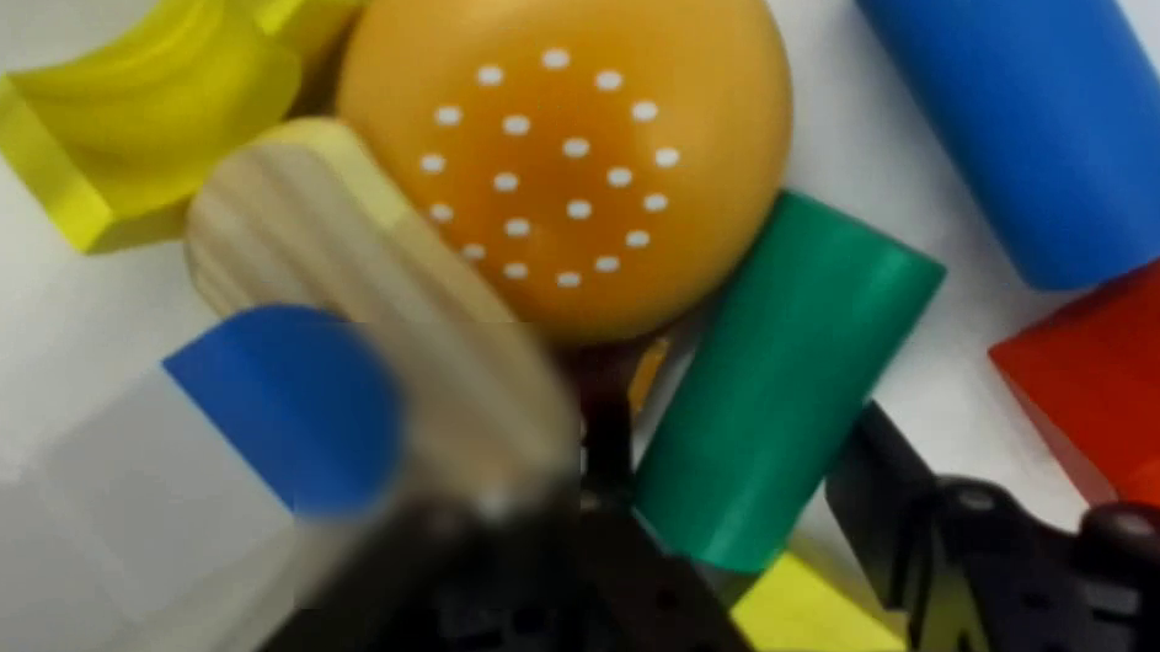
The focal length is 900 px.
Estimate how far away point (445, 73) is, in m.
0.13
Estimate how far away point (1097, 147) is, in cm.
12.7
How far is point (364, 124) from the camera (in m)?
0.13
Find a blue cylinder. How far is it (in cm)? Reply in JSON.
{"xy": [1037, 95], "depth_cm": 12.7}
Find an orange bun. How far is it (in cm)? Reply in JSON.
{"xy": [571, 131], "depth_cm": 12.6}
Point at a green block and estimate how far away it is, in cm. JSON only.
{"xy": [791, 377], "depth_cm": 14.6}
